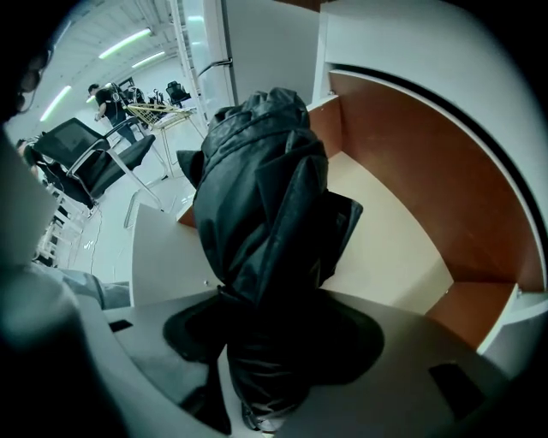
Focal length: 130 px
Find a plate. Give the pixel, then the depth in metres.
I can't tell, because I don't see any plate.
